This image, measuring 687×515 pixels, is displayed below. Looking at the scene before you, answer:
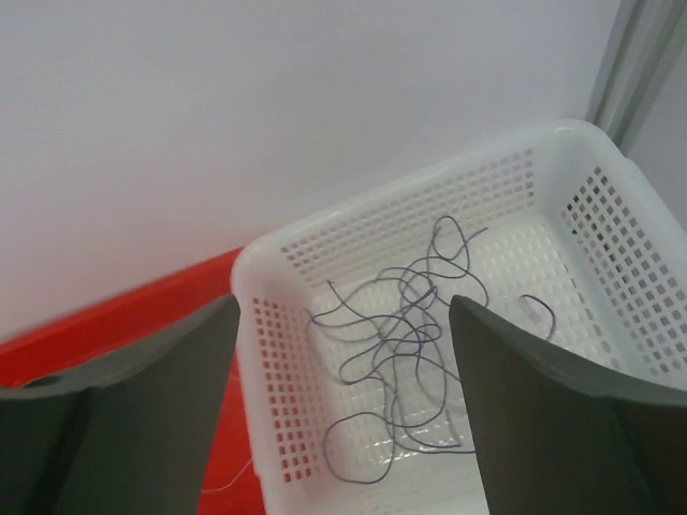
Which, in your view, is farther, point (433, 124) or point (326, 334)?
point (326, 334)

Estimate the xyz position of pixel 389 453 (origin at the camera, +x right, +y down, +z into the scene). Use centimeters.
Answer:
(4.3, 18.9, 39.6)

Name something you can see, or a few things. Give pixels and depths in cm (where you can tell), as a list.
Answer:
- red tray (129, 311): 49.1 cm
- purple cables (414, 292)

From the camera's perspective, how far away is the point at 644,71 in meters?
0.301

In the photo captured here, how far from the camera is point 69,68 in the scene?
0.788ft

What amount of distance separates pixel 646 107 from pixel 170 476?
39.0 centimetres

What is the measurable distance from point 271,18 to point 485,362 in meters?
0.223

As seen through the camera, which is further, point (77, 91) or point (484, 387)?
point (77, 91)

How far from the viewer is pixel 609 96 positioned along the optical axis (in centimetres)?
33.7

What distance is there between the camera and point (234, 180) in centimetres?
35.6

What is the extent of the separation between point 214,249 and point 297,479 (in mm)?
241

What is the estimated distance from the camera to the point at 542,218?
17.28 inches

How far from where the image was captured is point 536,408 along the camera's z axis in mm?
84

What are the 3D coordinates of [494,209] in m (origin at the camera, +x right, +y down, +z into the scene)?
(0.157, -0.049, 0.434)

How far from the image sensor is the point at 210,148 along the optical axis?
0.318m

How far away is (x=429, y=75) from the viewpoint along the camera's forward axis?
299 mm
